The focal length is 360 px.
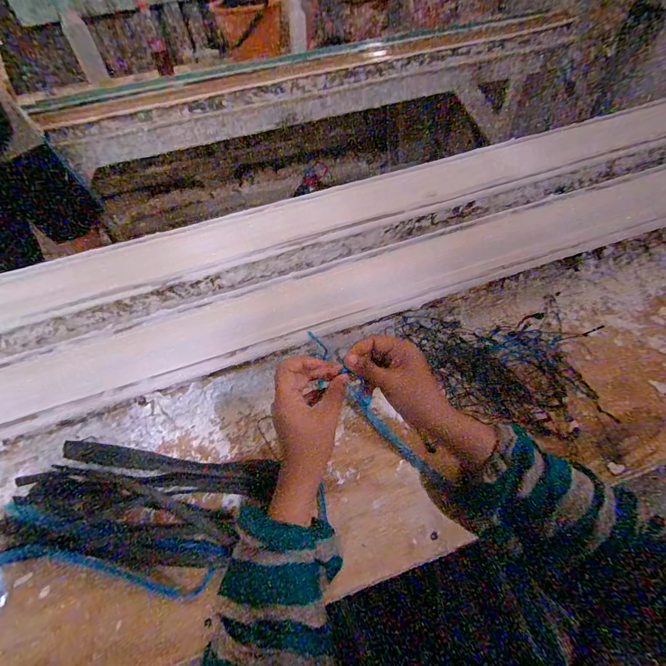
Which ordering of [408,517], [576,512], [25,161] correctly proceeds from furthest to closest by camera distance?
1. [25,161]
2. [408,517]
3. [576,512]

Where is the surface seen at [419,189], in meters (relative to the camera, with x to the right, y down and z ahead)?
(0.152, -0.253, 0.633)

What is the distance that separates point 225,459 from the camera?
44.0cm

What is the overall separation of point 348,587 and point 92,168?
1.43m

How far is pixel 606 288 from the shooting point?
0.56 meters

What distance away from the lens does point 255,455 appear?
0.44 m

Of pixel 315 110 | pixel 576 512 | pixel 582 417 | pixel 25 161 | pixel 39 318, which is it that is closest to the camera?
pixel 576 512

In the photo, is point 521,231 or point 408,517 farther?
point 521,231

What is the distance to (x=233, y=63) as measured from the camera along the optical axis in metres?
1.51

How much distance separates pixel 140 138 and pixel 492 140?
140.9 cm

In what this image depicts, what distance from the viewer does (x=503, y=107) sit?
1470 mm

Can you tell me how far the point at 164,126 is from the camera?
1.24 m

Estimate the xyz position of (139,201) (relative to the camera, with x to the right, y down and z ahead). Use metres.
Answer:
(-0.734, -0.500, 1.357)

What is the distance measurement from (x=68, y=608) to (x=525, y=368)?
22.94 inches

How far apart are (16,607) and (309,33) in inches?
75.30

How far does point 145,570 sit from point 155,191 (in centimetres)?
136.3

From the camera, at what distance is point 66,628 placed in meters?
0.35

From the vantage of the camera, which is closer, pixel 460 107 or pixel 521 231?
pixel 521 231

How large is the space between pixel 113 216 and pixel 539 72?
1637 millimetres

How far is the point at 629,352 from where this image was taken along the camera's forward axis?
0.49 metres

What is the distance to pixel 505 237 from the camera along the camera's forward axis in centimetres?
60.8

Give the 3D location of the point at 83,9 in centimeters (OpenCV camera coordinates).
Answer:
(-115.0, -149.3, 165.0)

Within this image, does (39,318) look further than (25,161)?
No
